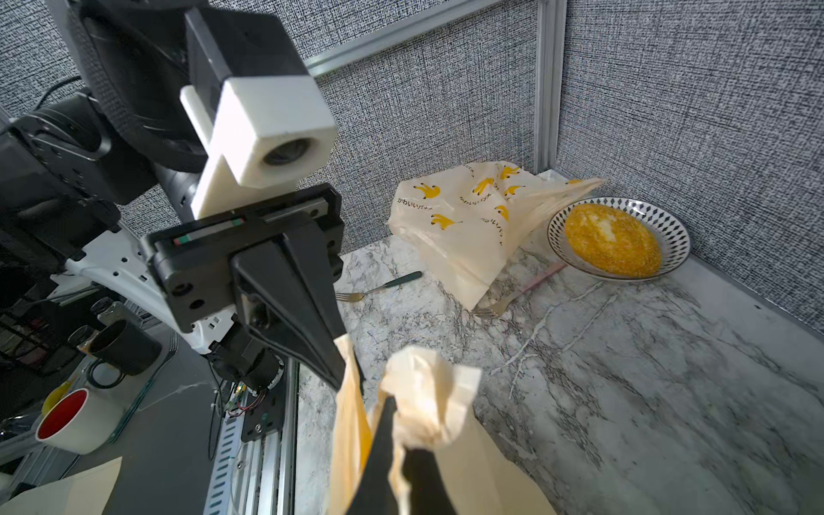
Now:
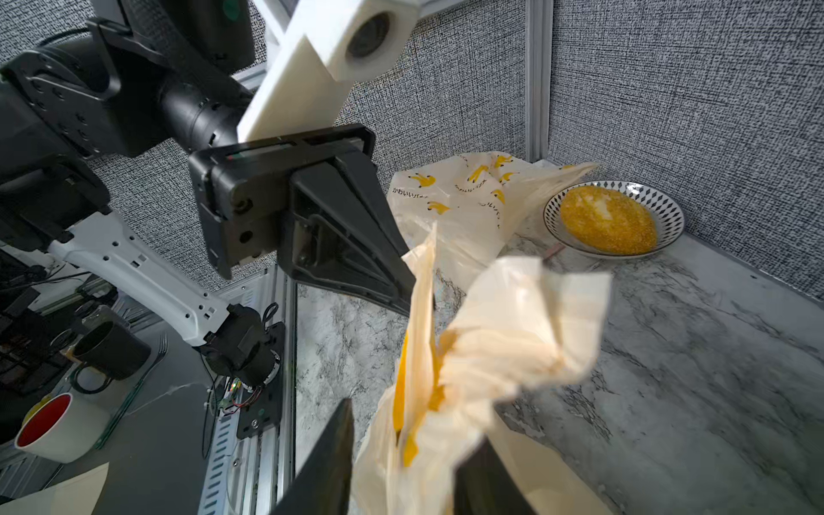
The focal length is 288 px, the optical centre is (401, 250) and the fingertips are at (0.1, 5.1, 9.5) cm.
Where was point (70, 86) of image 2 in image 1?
[65, 146]
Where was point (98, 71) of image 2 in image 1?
[91, 130]
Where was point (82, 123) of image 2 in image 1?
[78, 175]
